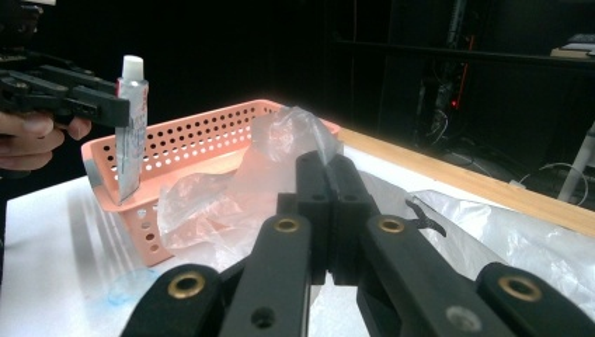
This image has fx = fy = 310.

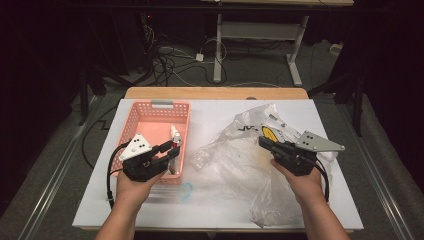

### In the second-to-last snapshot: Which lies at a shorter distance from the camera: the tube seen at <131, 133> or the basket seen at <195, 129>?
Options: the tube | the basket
the tube

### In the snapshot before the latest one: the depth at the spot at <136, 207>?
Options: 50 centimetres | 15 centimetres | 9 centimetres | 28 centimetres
28 centimetres

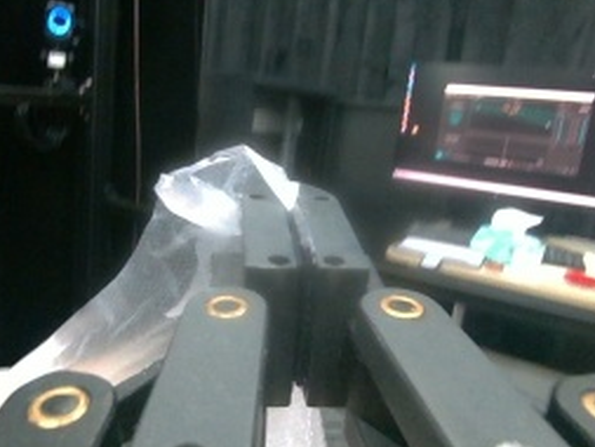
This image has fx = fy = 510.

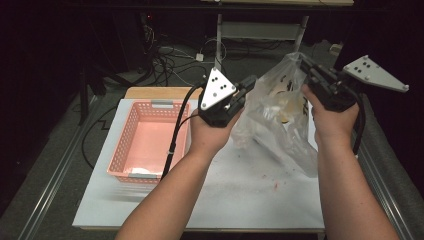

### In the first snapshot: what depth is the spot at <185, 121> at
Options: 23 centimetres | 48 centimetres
48 centimetres

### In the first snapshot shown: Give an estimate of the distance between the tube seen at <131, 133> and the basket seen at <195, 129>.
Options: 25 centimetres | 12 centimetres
25 centimetres

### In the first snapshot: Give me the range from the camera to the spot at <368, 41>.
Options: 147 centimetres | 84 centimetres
147 centimetres

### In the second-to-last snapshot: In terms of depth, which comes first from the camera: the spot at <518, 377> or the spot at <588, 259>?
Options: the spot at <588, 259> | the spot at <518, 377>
the spot at <588, 259>

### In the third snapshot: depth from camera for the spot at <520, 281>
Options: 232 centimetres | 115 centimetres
115 centimetres

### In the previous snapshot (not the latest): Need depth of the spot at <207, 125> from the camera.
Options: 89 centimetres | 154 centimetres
154 centimetres

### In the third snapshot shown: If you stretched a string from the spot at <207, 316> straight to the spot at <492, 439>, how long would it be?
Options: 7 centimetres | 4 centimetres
4 centimetres

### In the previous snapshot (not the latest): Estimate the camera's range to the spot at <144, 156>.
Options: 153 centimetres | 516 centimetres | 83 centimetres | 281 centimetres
153 centimetres

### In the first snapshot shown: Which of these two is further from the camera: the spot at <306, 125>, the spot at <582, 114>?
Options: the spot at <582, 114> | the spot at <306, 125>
the spot at <582, 114>

